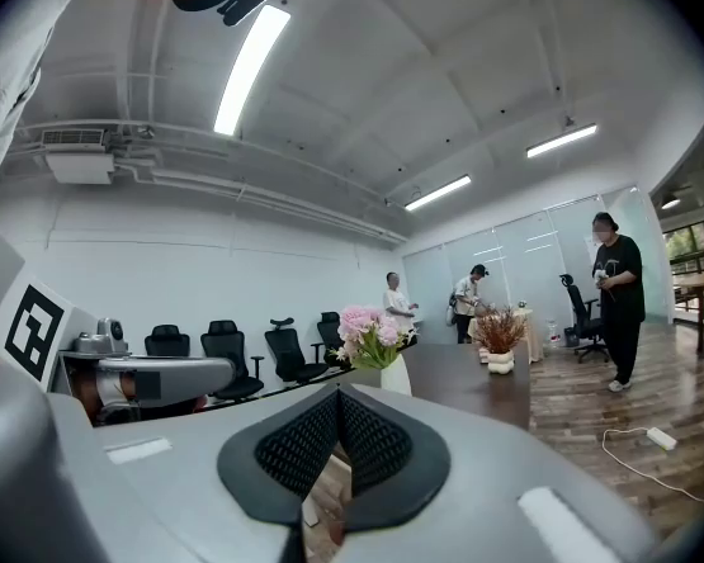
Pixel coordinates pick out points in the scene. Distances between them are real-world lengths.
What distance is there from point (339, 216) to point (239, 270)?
5.859 ft

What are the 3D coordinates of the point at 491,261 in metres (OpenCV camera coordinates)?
(2.638, -0.380, 3.217)

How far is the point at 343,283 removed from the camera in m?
3.56

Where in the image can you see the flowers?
(371, 330)

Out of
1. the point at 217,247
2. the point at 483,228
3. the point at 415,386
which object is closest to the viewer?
the point at 415,386

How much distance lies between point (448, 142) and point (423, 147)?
45.9 cm

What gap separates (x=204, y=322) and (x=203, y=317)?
0.07 meters

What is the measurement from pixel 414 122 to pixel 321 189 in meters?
2.03

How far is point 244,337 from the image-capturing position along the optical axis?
6.887ft

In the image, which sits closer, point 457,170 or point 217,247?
point 217,247

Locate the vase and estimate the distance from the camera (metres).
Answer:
(390,370), 0.403 metres

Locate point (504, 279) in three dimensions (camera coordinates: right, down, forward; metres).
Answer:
(2.784, -0.049, 3.035)

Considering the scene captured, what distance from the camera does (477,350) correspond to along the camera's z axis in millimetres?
1008

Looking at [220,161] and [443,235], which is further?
[443,235]

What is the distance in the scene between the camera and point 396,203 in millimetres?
3319

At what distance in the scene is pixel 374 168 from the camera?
133.62 inches

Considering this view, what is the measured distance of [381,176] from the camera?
3.64 meters

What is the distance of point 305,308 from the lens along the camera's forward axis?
9.559 ft

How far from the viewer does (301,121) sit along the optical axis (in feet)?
7.21
